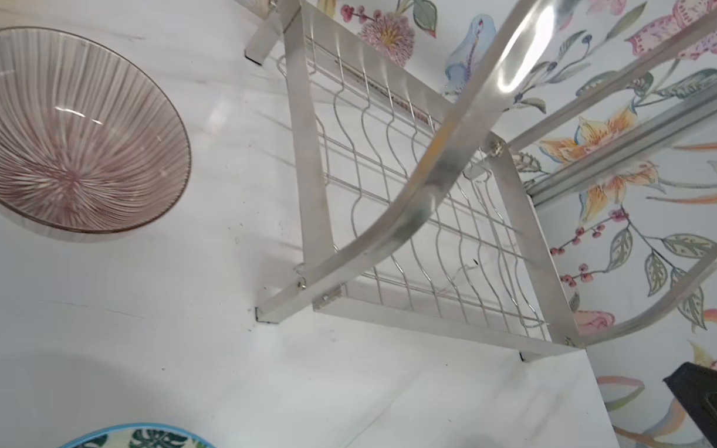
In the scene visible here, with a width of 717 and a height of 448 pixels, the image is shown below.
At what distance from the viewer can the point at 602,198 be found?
81.0 cm

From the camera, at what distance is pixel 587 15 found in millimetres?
610

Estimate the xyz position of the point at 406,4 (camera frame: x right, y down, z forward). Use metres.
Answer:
(0.053, -0.257, 0.546)

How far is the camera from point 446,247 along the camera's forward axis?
51.6cm

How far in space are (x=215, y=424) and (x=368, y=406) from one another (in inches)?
5.27

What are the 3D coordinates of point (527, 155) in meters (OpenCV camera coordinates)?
(0.301, -0.113, 0.814)

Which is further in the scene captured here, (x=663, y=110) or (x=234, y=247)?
(x=663, y=110)

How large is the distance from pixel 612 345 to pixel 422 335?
1.579ft

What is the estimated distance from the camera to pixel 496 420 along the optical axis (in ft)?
1.404

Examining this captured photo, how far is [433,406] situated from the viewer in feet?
1.213

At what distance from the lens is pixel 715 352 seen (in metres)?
0.639

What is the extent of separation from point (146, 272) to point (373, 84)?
1.109ft

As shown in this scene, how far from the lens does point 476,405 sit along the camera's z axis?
0.415 m

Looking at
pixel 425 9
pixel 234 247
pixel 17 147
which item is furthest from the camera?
pixel 425 9

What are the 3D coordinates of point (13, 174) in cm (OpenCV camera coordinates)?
(-18.4, -2.6, 18.6)

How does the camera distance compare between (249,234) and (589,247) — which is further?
(589,247)

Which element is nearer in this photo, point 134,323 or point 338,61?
point 134,323

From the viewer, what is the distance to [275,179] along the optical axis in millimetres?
355

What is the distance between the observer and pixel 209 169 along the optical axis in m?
0.306

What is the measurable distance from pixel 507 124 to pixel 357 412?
1.930 feet

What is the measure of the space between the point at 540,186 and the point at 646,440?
436 millimetres

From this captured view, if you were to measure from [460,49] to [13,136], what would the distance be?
56.4 centimetres

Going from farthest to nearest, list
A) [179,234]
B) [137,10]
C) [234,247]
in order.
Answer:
[137,10], [234,247], [179,234]
